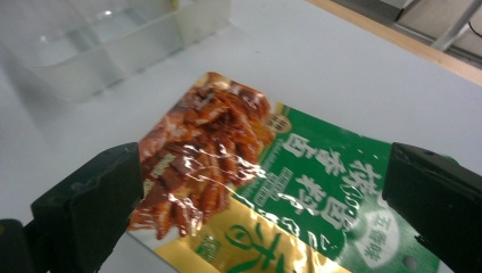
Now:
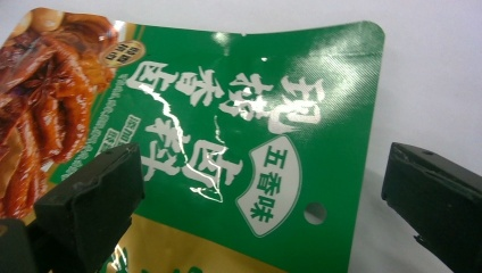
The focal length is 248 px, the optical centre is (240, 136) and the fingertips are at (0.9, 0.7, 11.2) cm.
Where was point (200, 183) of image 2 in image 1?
[332, 225]
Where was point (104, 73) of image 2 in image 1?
[267, 134]
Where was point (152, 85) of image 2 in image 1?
[301, 152]
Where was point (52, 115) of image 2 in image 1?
[231, 152]
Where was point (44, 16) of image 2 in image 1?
[217, 79]
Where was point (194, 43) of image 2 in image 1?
[326, 131]
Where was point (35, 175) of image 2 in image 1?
[221, 190]
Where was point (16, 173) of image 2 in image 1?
[208, 184]
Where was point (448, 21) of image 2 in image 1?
out of view
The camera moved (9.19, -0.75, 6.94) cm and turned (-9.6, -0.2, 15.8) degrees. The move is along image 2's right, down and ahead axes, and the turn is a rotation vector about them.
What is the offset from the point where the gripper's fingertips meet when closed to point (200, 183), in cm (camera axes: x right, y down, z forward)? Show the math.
In image 1: (332, 225)
Lens distortion: small
Corrected for the turn = (332, 225) rotated by (9.6, 0.2, -15.8) degrees = (344, 154)
Shift in x = 344 - 200 = 144 px
Pixels from centre = 344 - 240 = 104 px
Depth = (focal length * move right - pixels from centre * move ahead) / shift = (248 * 9.19 - 104 * 6.94) / 144 = (2279.12 - 721.76) / 144 = 1557.36 / 144 = 10.8 cm
Right of the camera = (x - centre x) * depth / focal length = (200 - 240) * 10.8 / 248 = -1.7 cm
Down from the camera = (y - centre y) * depth / focal length = (183 - 136) * 10.8 / 248 = 2.0 cm
Offset = (right, down, depth) - fingertips = (-1.7, 2.0, 10.8) - (0.9, 0.7, 11.2) = (-2.6, 1.3, -0.4) cm
Between the fingers? maybe
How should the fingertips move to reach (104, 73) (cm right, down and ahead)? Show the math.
In image 1: (267, 134)
Lens distortion: small
Corrected for the turn = (267, 134) rotated by (9.6, 0.2, -15.8) degrees = (261, 85)
Shift in x = 261 - 104 = 157 px
Pixels from centre = 261 - 240 = 21 px
Depth = (focal length * move right - pixels from centre * move ahead) / shift = (248 * 9.19 - 21 * 6.94) / 157 = (2279.12 - 145.74) / 157 = 2133.38 / 157 = 13.6 cm
Right of the camera = (x - centre x) * depth / focal length = (104 - 240) * 13.6 / 248 = -7.5 cm
Down from the camera = (y - centre y) * depth / focal length = (73 - 136) * 13.6 / 248 = -3.5 cm
Offset = (right, down, depth) - fingertips = (-7.5, -3.5, 13.6) - (0.9, 0.7, 11.2) = (-8.4, -4.2, 2.4) cm
Between the fingers? no
